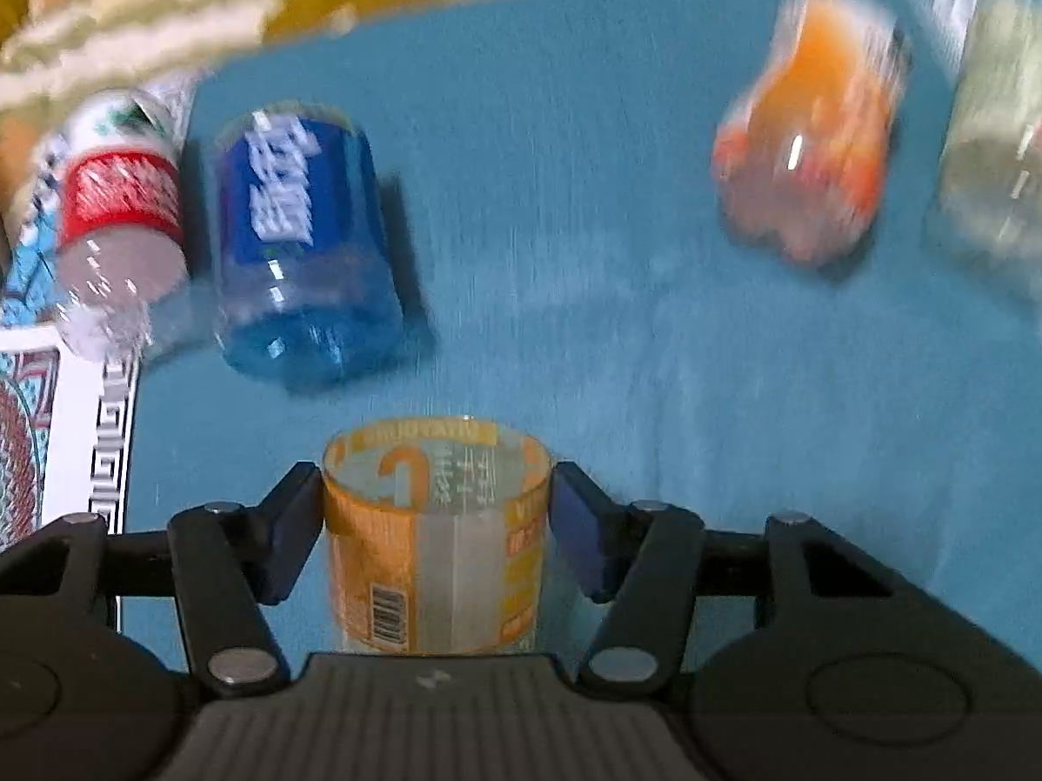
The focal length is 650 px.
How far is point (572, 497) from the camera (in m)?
0.117
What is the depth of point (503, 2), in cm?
29.2
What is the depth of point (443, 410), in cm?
23.3
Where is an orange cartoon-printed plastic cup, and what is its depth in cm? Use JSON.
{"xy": [432, 504], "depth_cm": 12.3}
